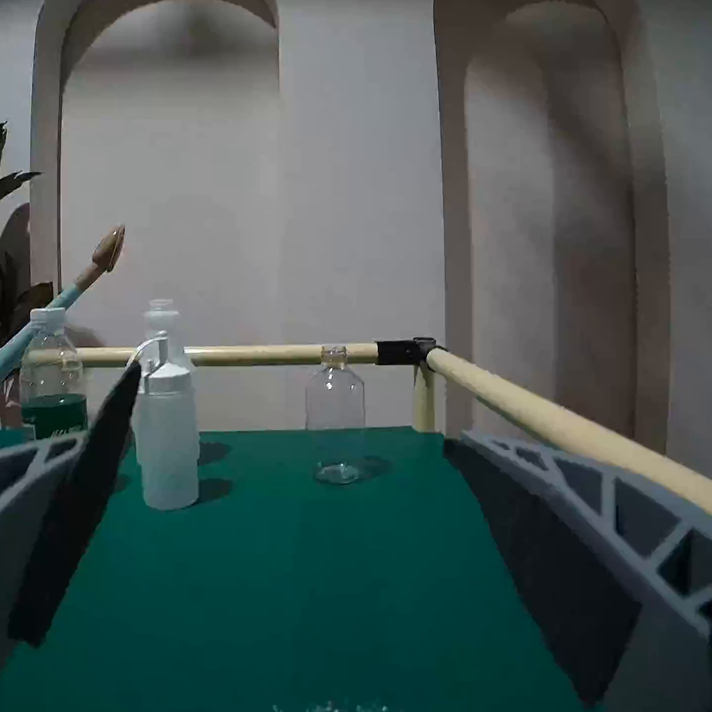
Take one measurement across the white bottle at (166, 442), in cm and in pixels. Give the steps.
Actual size ~ 16.6 cm
Edges: (157, 328), (172, 509)
Size in pixels = sqrt((172 - 157)**2 + (509 - 328)**2) = 182 px
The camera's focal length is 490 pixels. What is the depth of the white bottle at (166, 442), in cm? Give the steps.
Depth = focal length * actual size / size in pixels = 490 * 16.6 / 182 = 44.7 cm
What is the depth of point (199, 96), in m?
1.66
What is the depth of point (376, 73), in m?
1.48
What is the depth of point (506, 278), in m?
1.68
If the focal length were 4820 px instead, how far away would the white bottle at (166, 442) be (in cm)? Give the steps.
Depth = focal length * actual size / size in pixels = 4820 * 16.6 / 182 = 439.6 cm
